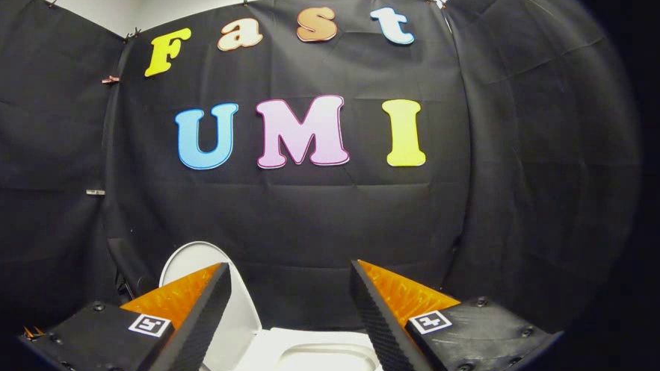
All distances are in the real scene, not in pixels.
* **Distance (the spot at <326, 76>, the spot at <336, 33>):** 31.4 centimeters
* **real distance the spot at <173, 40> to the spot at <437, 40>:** 151.9 centimeters
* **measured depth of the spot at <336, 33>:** 98.4 centimeters
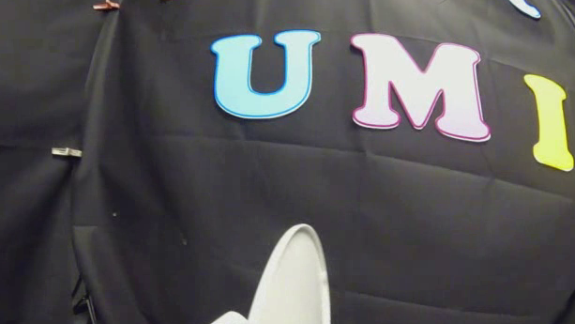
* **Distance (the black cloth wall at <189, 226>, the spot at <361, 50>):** 76.6 centimeters
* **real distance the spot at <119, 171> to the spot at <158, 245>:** 32.7 centimeters
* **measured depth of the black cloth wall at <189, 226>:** 84.7 centimeters
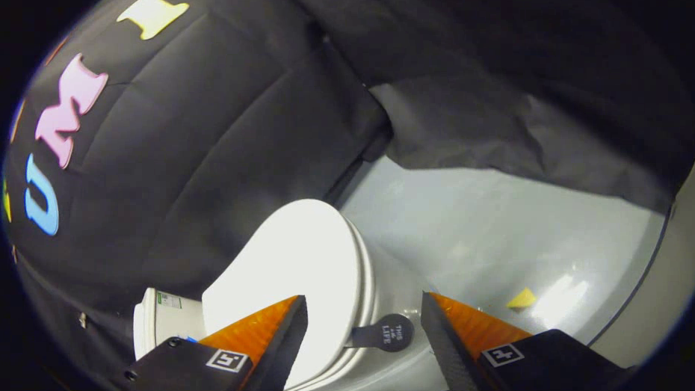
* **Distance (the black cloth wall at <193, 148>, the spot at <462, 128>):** 78.9 centimeters
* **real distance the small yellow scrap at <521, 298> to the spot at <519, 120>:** 49.7 centimeters
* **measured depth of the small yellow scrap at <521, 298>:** 40.3 centimeters
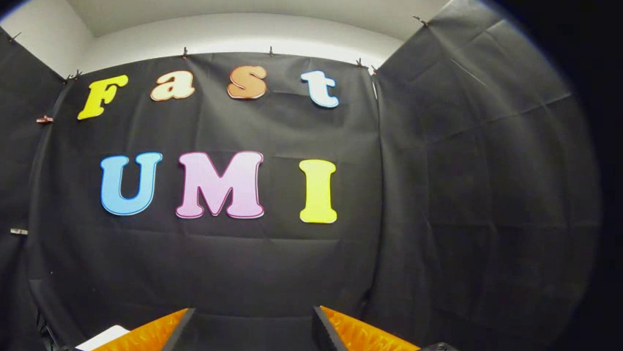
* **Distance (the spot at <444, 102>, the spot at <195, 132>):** 109.0 centimeters
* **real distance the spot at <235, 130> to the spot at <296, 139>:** 28.2 centimeters
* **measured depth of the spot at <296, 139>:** 110.0 centimeters
